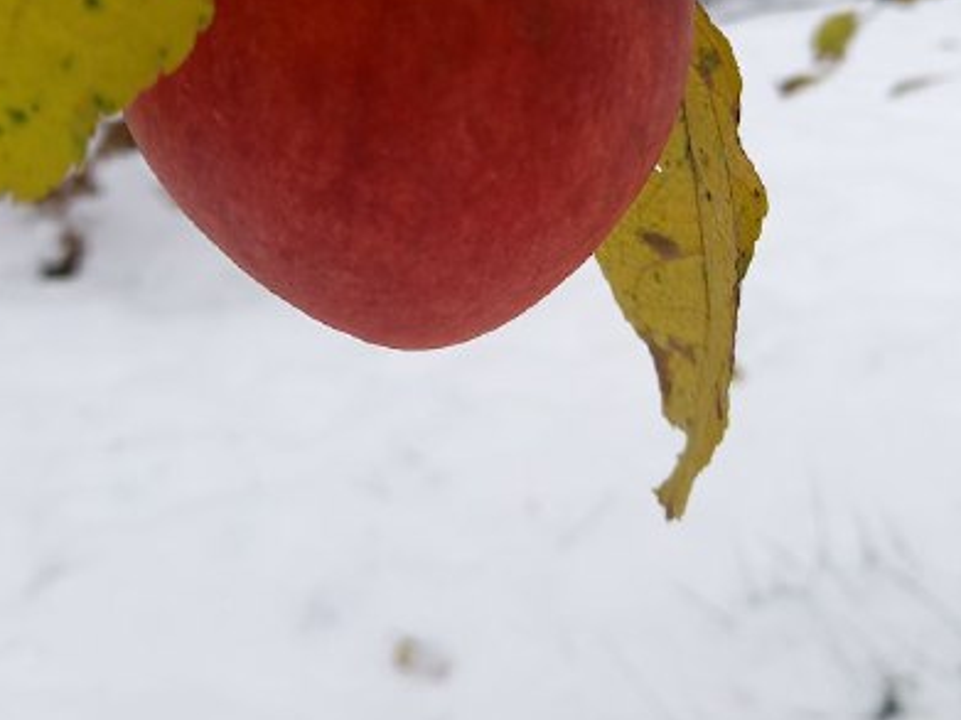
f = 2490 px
Question: How far does the yellow leaf @ (689,259) lie from the point of view of this shot? Give it in centimetres.
Answer: About 33.3 centimetres

